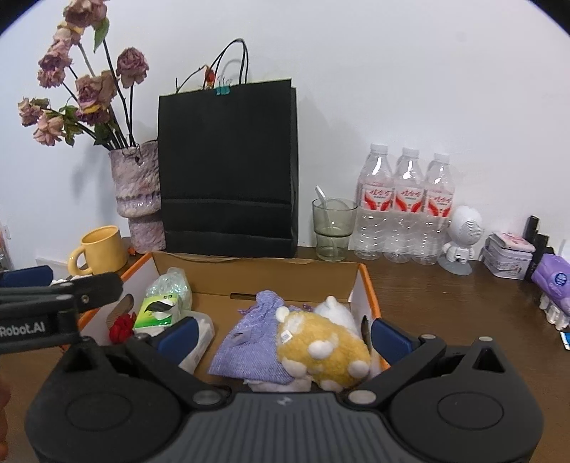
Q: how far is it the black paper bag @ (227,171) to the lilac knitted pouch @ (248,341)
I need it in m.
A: 0.282
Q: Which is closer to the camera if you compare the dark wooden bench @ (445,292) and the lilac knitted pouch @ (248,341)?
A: lilac knitted pouch
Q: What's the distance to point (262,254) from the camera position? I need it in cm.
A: 47.8
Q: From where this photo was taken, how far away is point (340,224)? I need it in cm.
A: 47.7
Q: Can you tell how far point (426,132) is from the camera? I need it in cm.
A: 42.6
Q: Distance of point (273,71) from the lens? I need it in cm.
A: 42.5
